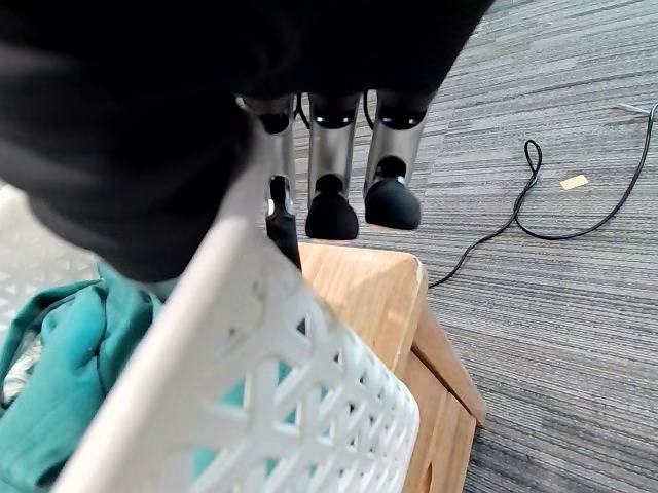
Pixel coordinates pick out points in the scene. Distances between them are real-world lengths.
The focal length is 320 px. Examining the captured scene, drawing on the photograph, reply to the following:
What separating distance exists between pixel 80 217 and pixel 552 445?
0.641 metres

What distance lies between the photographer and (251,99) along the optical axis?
0.071m

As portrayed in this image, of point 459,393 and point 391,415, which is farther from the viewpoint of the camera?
point 459,393

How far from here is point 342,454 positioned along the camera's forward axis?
0.125 meters

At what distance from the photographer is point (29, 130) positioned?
1.90 inches

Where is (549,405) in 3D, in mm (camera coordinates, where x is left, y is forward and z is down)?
(-358, 507, 221)

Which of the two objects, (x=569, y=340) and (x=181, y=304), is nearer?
(x=181, y=304)

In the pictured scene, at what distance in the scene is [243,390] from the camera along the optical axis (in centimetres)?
7.8

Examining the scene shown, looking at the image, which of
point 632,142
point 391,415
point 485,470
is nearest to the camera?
point 391,415

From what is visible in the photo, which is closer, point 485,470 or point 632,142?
point 485,470

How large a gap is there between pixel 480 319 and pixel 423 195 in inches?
14.22

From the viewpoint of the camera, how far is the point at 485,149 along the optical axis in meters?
0.812

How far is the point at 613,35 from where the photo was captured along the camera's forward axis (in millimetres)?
789

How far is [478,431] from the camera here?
1.745 ft

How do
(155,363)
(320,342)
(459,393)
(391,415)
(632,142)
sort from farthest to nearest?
1. (632,142)
2. (459,393)
3. (391,415)
4. (320,342)
5. (155,363)

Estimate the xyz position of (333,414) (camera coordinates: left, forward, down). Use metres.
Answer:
(-0.004, 0.115, 0.053)

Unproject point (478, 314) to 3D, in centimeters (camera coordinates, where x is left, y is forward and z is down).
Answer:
(-30.4, 62.7, 9.7)

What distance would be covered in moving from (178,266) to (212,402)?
0.108 ft

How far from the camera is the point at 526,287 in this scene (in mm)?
610

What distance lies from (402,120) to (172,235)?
0.076 meters

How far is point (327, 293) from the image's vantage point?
219 mm

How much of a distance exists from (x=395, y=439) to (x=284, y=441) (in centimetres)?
10.1

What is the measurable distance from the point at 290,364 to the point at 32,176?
0.228 feet
